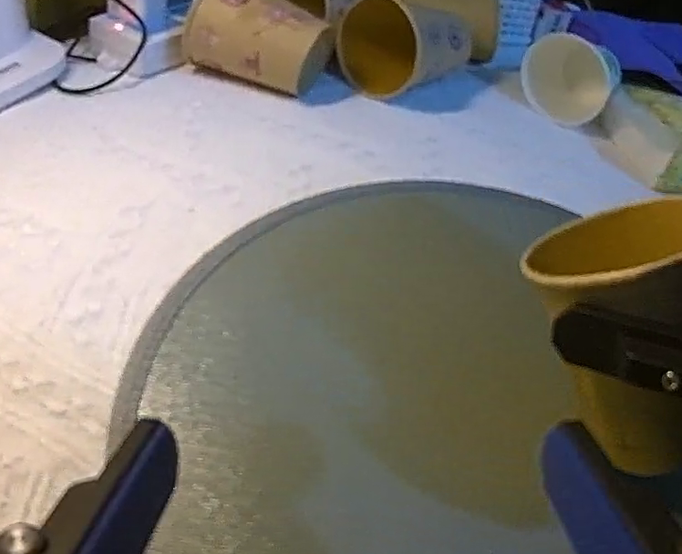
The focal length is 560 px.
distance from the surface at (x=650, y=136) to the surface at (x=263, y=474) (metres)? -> The distance is about 0.347 m.
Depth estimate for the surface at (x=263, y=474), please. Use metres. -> Around 0.171 m.
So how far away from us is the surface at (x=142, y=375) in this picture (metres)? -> I'd say 0.187 m.
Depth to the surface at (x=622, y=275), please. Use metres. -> Depth: 0.138 m.
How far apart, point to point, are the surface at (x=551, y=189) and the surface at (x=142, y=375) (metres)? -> It's about 0.260 m.
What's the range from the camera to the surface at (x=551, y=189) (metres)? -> It's 0.327 m away.
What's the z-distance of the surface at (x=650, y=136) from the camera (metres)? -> Somewhere near 0.349 m.
